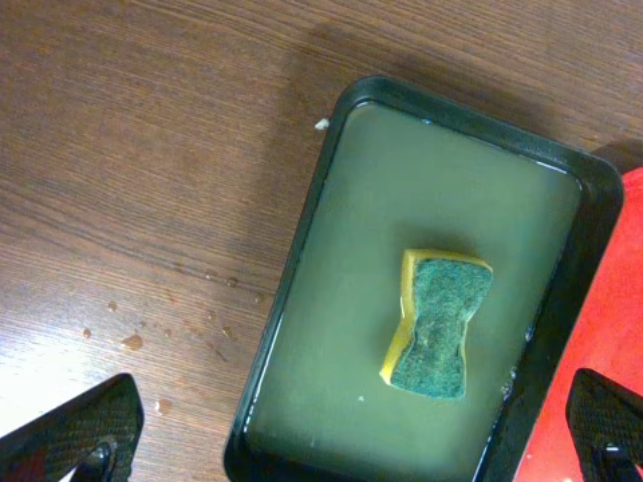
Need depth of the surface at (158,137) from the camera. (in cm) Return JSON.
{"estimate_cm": 29.9}
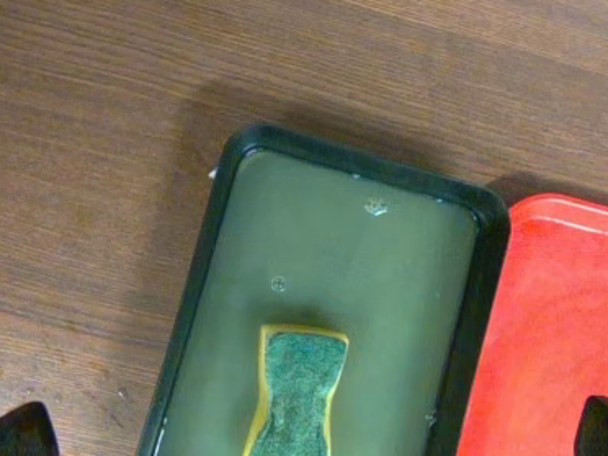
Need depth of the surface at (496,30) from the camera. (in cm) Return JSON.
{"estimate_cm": 39.9}
